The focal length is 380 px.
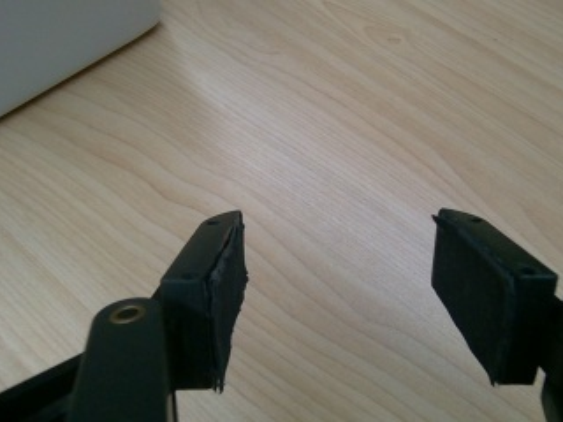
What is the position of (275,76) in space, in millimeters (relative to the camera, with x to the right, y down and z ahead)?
(-4, -89, 253)

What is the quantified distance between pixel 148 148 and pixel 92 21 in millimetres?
79

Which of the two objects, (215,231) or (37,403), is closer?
(37,403)

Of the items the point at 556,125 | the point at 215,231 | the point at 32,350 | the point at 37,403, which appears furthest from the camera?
the point at 556,125

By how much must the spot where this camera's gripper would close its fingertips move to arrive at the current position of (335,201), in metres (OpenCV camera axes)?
(0.014, -0.012, 0.108)

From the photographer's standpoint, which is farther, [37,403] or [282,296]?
[282,296]

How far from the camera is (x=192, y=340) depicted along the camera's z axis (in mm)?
72

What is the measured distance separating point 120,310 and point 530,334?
0.241 ft

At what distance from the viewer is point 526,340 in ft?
0.218

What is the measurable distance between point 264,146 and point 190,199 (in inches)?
2.12

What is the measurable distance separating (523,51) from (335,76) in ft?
0.451

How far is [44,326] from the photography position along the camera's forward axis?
199 mm

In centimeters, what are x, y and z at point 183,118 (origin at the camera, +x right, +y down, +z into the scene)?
(-6.0, -5.7, 24.3)

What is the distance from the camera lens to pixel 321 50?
26.1 cm

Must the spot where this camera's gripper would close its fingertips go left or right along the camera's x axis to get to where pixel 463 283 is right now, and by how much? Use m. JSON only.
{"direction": "right", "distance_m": 0.023}

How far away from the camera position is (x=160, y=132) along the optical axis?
239mm

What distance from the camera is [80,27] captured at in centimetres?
22.8

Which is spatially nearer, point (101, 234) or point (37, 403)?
point (37, 403)

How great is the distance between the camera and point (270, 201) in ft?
0.724

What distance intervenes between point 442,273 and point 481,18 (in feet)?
0.853

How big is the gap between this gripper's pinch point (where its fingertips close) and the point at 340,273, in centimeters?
9.7

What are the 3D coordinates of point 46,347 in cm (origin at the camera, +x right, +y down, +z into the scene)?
(-11.5, 6.7, 19.5)

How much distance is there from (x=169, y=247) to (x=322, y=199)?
89 mm

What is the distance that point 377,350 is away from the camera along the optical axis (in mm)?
189

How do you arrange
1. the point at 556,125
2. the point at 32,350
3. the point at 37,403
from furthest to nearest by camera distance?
the point at 556,125 > the point at 32,350 > the point at 37,403

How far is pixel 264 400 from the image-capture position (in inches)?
7.18

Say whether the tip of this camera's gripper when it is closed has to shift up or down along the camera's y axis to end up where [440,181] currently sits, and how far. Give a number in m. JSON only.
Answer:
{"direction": "up", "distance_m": 0.024}
